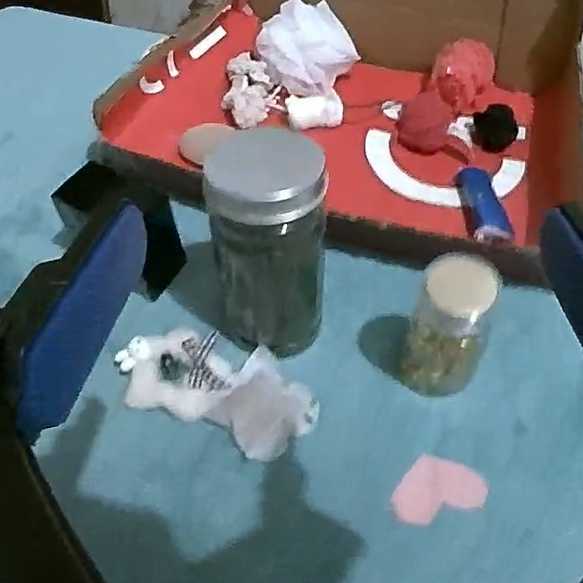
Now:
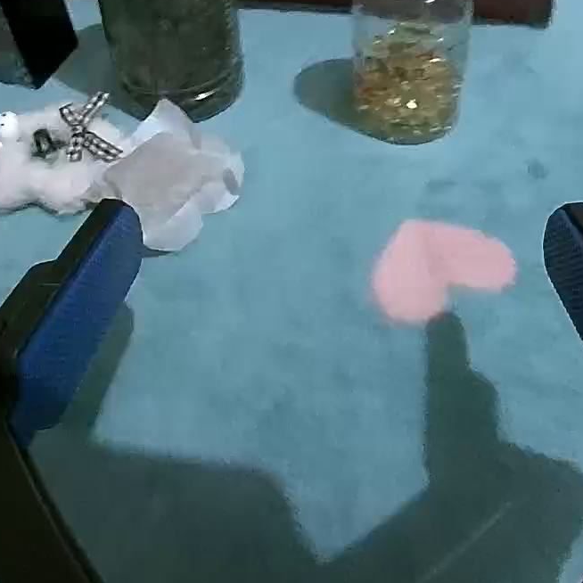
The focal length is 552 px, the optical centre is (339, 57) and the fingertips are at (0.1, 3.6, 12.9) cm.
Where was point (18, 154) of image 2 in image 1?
[149, 372]
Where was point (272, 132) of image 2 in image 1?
[340, 378]
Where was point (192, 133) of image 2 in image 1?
[282, 375]
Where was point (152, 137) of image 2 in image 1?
[253, 375]
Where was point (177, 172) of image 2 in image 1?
[273, 410]
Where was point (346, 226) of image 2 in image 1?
[382, 456]
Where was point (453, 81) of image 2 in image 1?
[477, 351]
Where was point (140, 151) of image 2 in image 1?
[245, 388]
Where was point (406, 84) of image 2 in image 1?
[442, 357]
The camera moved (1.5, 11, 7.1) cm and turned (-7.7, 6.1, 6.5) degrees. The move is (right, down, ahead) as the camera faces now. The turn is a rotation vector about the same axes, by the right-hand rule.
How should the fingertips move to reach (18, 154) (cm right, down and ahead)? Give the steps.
In image 1: (149, 372)
Lens distortion: too large to triangulate
Depth ≈ 18.6 cm
Right of the camera ≈ -12.5 cm
Down from the camera ≈ 3.8 cm
Offset = (right, down, depth) - fingertips = (-12.5, 3.8, 18.6) - (0.1, 3.6, 12.9) = (-12.6, 0.2, 5.7) cm
Is that point where the fingertips would close? no
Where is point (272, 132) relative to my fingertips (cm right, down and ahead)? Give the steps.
In image 1: (340, 378)
Lens distortion: too large to triangulate
Depth ≈ 21.7 cm
Right of the camera = (x - centre x) * depth / focal length = (272 - 339) * 21.7 / 552 = -2.6 cm
Down from the camera = (y - centre y) * depth / focal length = (132 - 57) * 21.7 / 552 = 2.9 cm
Offset = (right, down, depth) - fingertips = (-2.6, 2.9, 21.7) - (0.1, 3.6, 12.9) = (-2.7, -0.7, 8.8) cm
Is that point where the fingertips would close? no
